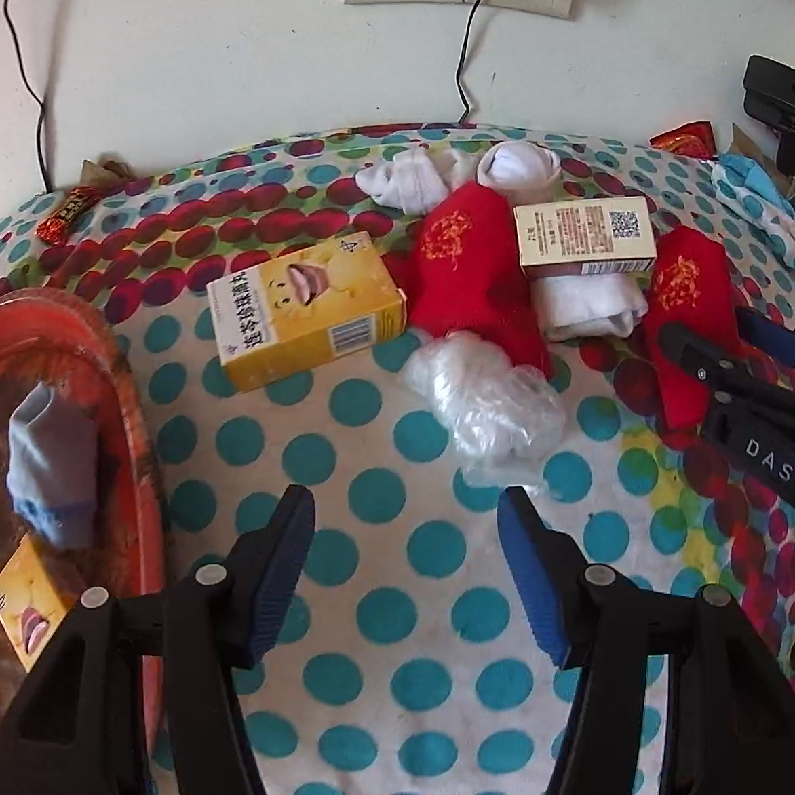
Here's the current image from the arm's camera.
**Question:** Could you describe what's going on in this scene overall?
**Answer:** A black gripper with blue-lined fingers is open over a bed-like surface covered in a colourful dotted cloth. Small boxes, rolled white and red fabric items, clear crumpled plastic and shiny wrappers are scattered across it. A reddish container on the left holds a bluish-grey fabric item and another box.

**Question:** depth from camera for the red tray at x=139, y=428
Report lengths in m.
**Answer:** 0.141 m

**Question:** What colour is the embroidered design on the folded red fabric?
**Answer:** The embroidered design is gold.

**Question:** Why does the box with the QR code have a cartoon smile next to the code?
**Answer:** It doesn't; there's printed text beside the code.

